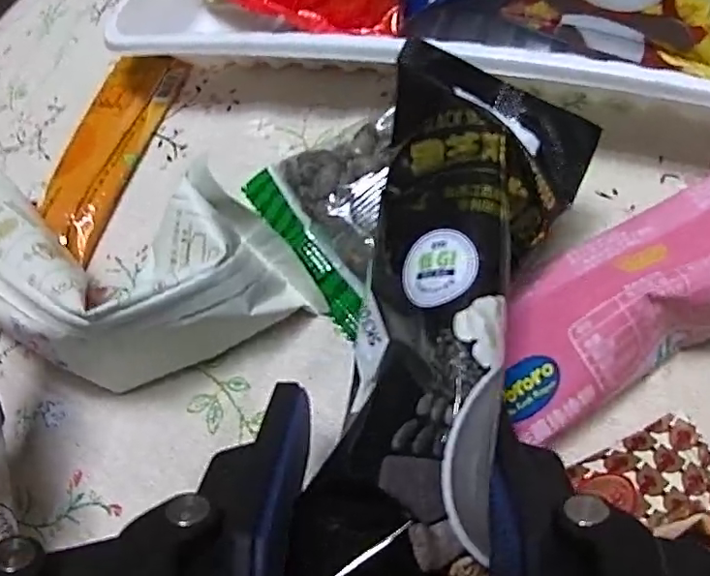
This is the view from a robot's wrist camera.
* **dist the surface at (142, 239) to the surface at (453, 180):** 11.2 cm
* **pink packet (x, y):** (700, 276)
* **depth at the green-striped seed packet:** 14.1 cm
* **measured depth of the surface at (683, 83):** 12.2 cm
